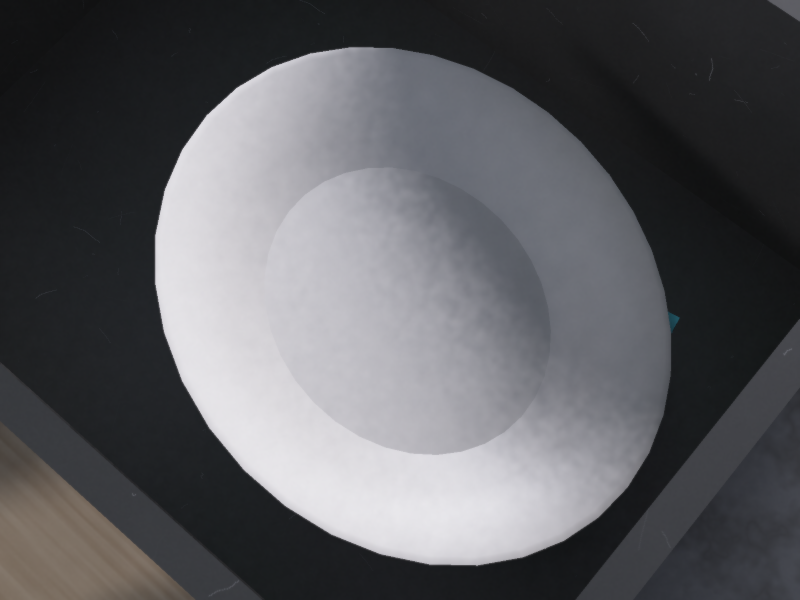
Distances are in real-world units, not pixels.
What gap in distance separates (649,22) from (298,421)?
0.717 feet

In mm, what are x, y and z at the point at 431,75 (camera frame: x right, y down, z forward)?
(13, -93, 549)

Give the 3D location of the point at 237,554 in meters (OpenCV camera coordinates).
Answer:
(-0.072, 0.112, 0.581)

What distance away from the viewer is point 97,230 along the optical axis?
63.6 cm

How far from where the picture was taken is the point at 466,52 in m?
0.660

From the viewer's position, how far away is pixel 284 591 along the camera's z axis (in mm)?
575

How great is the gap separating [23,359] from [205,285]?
17.6 centimetres

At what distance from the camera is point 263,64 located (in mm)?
662

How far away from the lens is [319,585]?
57.5 cm

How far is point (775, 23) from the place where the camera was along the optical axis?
0.480 meters

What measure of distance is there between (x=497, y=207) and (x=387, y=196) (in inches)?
1.95

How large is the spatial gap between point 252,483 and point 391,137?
0.554ft

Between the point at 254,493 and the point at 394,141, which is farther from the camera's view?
the point at 254,493

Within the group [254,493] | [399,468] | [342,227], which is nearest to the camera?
[399,468]

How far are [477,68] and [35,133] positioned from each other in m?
0.222

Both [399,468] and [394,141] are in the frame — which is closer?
[399,468]

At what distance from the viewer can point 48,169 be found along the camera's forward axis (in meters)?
0.648

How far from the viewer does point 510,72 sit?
655mm

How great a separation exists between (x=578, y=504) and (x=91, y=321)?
0.255m

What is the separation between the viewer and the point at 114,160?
2.125 feet

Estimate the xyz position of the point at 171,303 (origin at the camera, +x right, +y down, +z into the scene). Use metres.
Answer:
(-0.080, 0.001, 0.462)

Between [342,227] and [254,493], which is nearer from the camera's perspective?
[342,227]

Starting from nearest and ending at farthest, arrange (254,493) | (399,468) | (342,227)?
(399,468) < (342,227) < (254,493)
